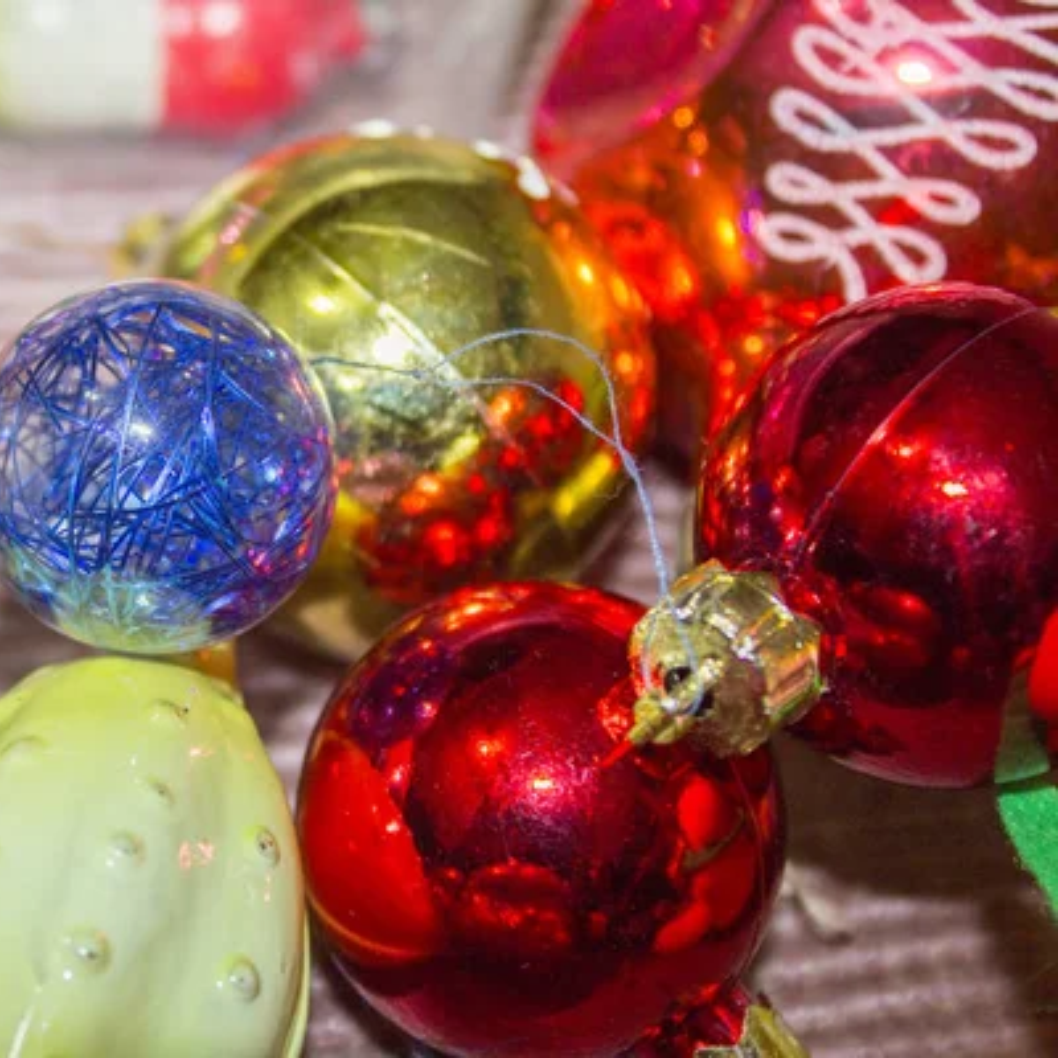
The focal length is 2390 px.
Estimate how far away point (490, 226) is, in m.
0.209
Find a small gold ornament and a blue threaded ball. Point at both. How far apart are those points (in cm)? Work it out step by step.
Small gold ornament: at (435, 358), depth ~ 20.2 cm
Blue threaded ball: at (152, 469), depth ~ 18.3 cm
Offset in the image plane ~ 2.5 cm
Depth offset = 20.2 - 18.3 = 1.9 cm
Total distance = sqrt(offset in the image plane**2 + depth offset**2) = sqrt(2.5**2 + 1.9**2) = 3.1 cm
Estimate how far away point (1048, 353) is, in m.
0.178
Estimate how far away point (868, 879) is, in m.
0.213
